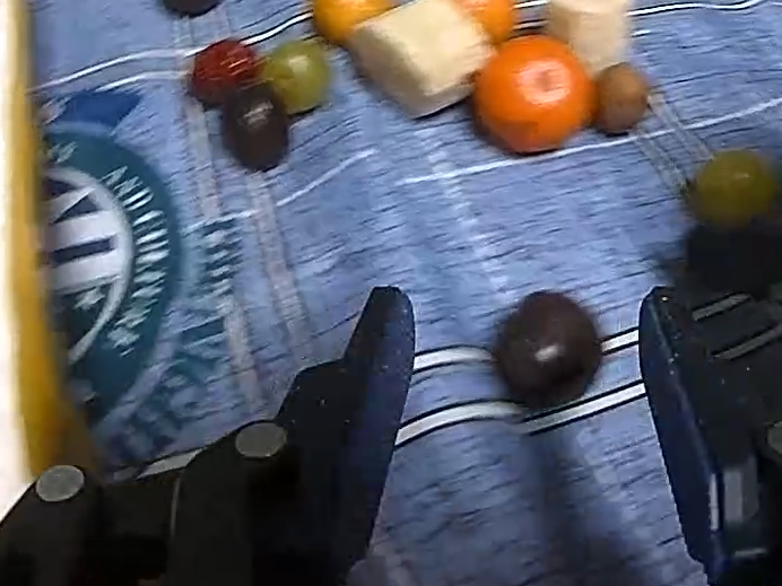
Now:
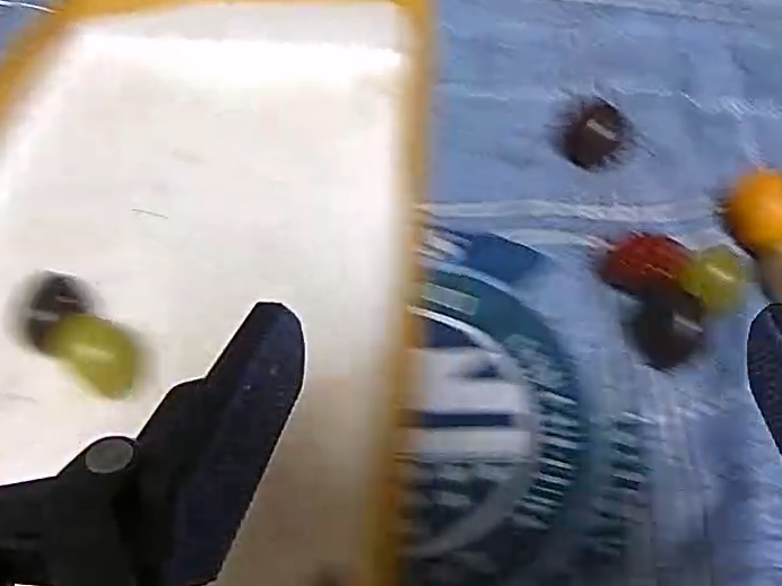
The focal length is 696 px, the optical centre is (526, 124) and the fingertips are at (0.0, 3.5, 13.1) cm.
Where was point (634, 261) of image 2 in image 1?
[208, 71]
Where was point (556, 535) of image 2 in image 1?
[152, 347]
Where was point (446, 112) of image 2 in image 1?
[62, 7]
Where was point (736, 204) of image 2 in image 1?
[318, 5]
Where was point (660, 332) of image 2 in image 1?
[239, 131]
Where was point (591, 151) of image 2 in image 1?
out of view
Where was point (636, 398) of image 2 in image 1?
[227, 200]
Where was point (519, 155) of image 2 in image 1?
[122, 21]
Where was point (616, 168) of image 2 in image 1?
[216, 10]
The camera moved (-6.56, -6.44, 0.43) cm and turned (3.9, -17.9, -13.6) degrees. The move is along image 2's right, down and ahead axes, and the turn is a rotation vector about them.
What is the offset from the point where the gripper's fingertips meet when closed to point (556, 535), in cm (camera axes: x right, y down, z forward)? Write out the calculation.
Match in image 1: (152, 347)
Lens distortion: too large to triangulate
Depth ≈ 16.8 cm
Right of the camera ≈ 0.8 cm
Down from the camera ≈ 11.4 cm
Offset = (right, down, depth) - fingertips = (0.8, 11.4, 16.8) - (0.0, 3.5, 13.1) = (0.8, 7.9, 3.7) cm
Is that point where the fingertips would close? no
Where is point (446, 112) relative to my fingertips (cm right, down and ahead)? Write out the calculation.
Match in image 1: (62, 7)
Lens distortion: too large to triangulate
Depth ≈ 29.8 cm
Right of the camera = (x - centre x) · depth / focal length = (446 - 526) · 29.8 / 696 = -3.4 cm
Down from the camera = (y - centre y) · depth / focal length = (112 - 124) · 29.8 / 696 = -0.5 cm
Offset = (right, down, depth) - fingertips = (-3.4, -0.5, 29.8) - (0.0, 3.5, 13.1) = (-3.4, -4.0, 16.7) cm
Is that point where the fingertips would close? no
